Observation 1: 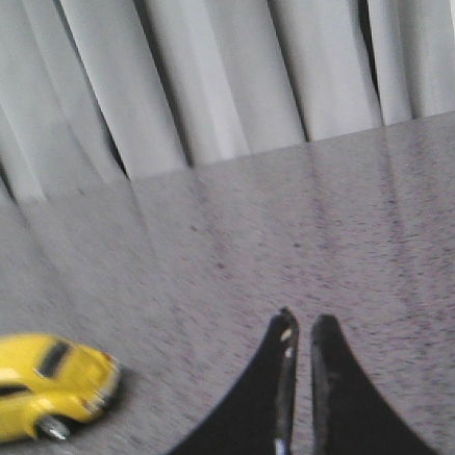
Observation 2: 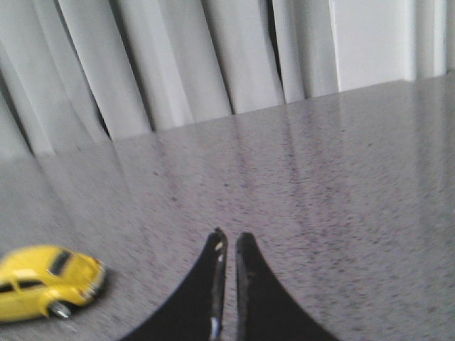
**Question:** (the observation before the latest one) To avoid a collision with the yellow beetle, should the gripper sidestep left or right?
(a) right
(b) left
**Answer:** a

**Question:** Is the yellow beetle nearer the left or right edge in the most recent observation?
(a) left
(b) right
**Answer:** a

